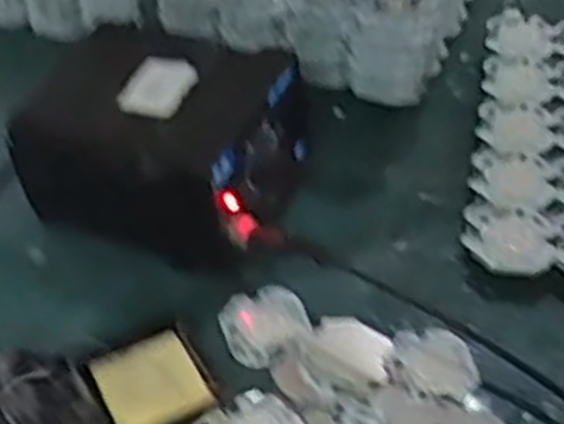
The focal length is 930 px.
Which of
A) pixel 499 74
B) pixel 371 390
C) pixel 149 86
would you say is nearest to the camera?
pixel 371 390

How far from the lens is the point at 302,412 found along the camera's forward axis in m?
0.477

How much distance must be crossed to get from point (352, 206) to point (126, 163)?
15.2 cm

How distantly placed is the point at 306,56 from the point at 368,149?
79mm

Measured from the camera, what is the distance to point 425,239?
56.5cm

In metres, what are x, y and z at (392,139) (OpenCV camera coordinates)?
(0.074, -0.048, 0.632)

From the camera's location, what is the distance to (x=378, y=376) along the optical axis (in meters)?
0.496

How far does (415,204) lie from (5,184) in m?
0.264

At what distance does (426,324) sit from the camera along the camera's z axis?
518 mm

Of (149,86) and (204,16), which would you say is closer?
(149,86)

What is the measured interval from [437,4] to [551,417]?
277mm

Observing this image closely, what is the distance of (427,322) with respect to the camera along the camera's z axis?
0.518m

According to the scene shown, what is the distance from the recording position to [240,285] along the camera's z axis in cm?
55.7

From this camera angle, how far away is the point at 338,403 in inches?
19.00

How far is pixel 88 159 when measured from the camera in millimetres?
529

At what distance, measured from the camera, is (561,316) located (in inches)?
20.57

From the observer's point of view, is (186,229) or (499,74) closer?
(186,229)

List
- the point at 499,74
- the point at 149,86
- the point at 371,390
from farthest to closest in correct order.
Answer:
the point at 499,74, the point at 149,86, the point at 371,390

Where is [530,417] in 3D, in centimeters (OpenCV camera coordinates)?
(13.3, 11.0, 48.9)

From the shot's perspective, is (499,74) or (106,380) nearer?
(106,380)

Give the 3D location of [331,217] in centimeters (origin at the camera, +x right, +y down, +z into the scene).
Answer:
(3.1, 0.4, 58.9)

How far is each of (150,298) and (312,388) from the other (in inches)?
4.50

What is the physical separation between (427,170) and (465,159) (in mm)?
26
